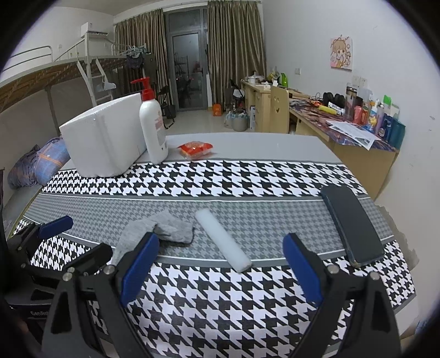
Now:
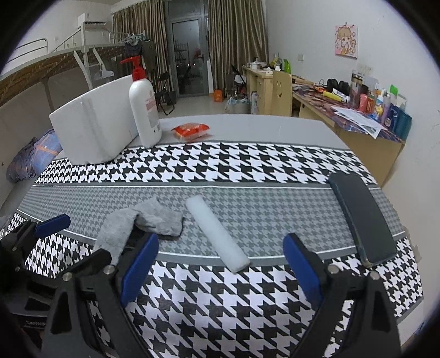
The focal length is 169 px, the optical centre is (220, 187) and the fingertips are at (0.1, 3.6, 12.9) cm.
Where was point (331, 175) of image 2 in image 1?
[323, 188]
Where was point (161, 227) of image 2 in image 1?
[176, 235]
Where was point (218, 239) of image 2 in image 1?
[225, 245]
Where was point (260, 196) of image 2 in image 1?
[259, 208]
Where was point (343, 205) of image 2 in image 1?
[333, 214]
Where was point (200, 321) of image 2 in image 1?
[211, 314]
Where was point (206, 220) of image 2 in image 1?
[214, 229]
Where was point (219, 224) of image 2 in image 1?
[225, 232]
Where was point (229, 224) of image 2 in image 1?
[233, 232]
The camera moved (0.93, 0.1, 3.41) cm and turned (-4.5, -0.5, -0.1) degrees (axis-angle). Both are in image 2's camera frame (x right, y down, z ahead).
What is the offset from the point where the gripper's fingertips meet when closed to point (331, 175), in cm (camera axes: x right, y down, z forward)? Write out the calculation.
Match in image 1: (323, 188)
Lens distortion: too large to triangulate
Depth ≈ 22.9 cm
Right of the camera ≈ 18.0 cm
Down from the camera ≈ -2.0 cm
Offset = (right, down, depth) − fingertips = (18.0, -2.0, 22.9) − (0.1, 3.6, 12.9) = (17.9, -5.6, 10.0) cm
Between the fingers? no
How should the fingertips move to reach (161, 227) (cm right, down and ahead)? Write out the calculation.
Match in image 1: (176, 235)
Lens distortion: too large to triangulate
Depth ≈ 16.9 cm
Right of the camera ≈ -6.3 cm
Down from the camera ≈ 4.2 cm
Offset = (right, down, depth) − fingertips = (-6.3, 4.2, 16.9) − (0.1, 3.6, 12.9) = (-6.4, 0.6, 4.0) cm
Between the fingers? no
